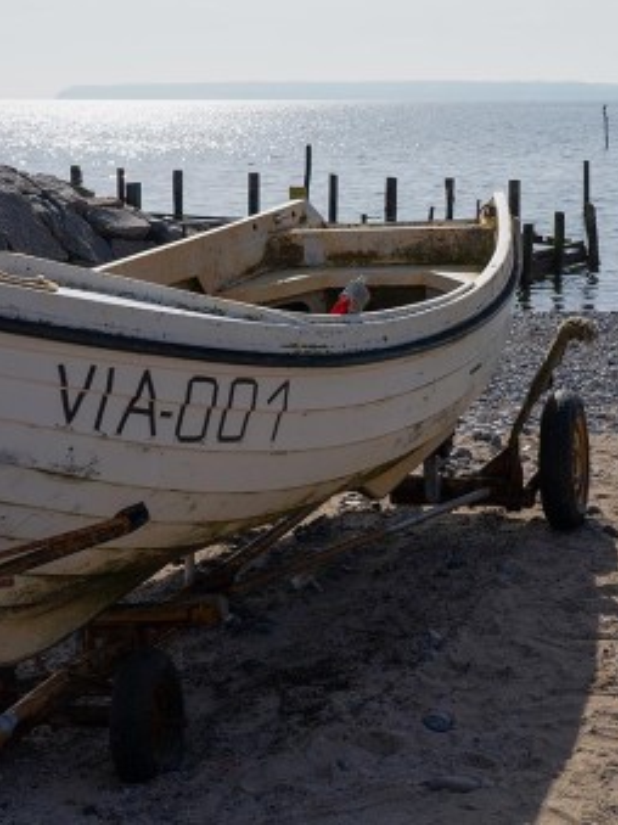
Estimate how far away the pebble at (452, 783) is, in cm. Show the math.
Opposite edges: (422, 782), (481, 786)
Physical size: about 20.8 cm
Apparent size = sqrt((481 - 422)^2 + (786 - 782)^2) = 59 px
Focal length: about 1610 px
Depth = focal length * physical size / apparent size = 1610 * 20.8 / 59 = 567.6 cm
